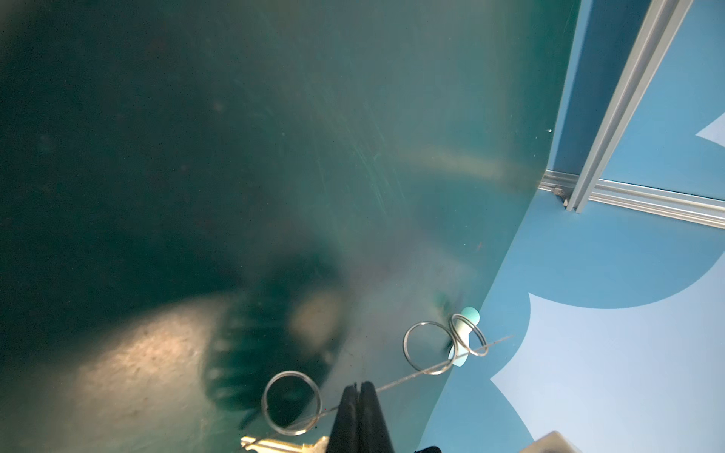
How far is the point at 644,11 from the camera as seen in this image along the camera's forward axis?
0.285 meters

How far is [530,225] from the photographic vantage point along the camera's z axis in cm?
60.5

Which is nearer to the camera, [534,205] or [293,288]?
[293,288]

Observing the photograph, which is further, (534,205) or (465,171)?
(534,205)

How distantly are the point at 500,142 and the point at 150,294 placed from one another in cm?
29.9

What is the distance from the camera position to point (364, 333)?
180mm

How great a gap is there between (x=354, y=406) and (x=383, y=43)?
12.4 centimetres

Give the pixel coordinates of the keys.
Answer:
(282, 444)

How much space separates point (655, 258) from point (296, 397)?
728 millimetres

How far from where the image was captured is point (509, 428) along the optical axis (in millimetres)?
553

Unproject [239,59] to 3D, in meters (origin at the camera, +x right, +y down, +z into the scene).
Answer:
(-0.031, -0.047, 0.067)

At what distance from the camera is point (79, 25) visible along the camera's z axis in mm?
47

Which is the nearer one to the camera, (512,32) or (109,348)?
(109,348)

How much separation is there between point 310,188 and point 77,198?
0.062 metres

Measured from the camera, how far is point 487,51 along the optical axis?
0.549 ft

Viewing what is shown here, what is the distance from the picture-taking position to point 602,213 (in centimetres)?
55.7

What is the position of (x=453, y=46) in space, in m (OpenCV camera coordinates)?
(0.052, -0.103, 0.137)

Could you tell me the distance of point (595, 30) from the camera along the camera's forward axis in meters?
0.320
